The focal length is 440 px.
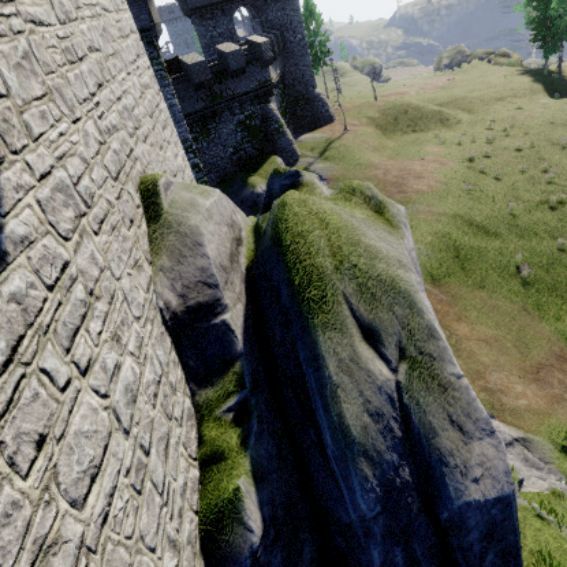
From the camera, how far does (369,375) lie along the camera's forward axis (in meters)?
6.47

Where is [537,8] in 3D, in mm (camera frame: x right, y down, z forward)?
(32863, -35475, 51032)

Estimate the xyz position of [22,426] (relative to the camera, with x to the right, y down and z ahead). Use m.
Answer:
(-1.72, 0.93, 3.14)

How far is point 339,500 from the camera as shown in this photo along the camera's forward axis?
635 cm

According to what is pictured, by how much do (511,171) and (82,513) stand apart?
112ft

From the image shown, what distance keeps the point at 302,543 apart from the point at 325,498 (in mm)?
688

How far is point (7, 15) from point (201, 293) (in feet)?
13.4

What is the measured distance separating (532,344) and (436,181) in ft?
44.4

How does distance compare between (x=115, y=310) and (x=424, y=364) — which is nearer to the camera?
(x=115, y=310)

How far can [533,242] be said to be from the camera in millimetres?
24320

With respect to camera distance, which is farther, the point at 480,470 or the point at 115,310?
the point at 480,470

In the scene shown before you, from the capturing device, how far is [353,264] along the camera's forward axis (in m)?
6.94

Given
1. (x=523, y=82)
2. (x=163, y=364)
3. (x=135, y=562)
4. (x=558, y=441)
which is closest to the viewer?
(x=135, y=562)

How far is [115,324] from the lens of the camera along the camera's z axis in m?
4.89

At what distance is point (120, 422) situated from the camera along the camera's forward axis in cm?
447

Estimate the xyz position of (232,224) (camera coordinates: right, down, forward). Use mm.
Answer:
(-950, -1160, 8418)

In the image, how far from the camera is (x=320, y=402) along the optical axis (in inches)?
243

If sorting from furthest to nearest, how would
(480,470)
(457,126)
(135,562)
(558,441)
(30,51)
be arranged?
1. (457,126)
2. (558,441)
3. (480,470)
4. (30,51)
5. (135,562)

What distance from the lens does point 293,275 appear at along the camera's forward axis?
21.7 feet

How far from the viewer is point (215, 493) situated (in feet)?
19.5

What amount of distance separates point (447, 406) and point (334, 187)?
26.6 meters

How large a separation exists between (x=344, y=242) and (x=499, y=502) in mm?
4656

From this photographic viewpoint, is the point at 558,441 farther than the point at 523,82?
No
